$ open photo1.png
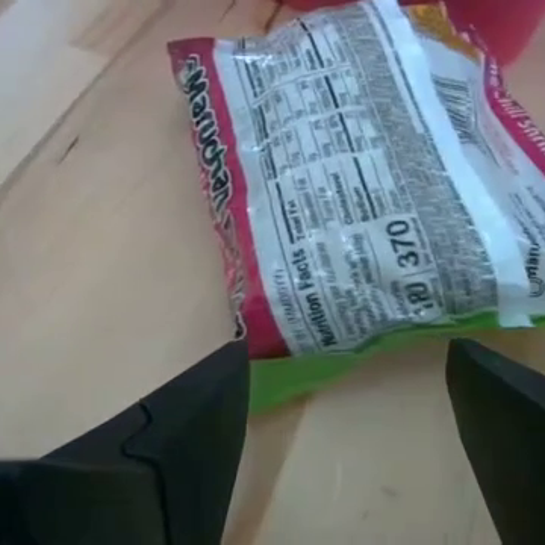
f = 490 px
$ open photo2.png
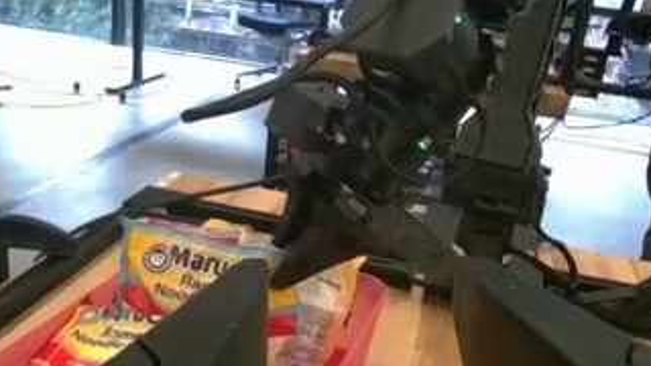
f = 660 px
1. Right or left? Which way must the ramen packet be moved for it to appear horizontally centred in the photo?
right
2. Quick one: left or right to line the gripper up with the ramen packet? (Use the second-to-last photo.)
right
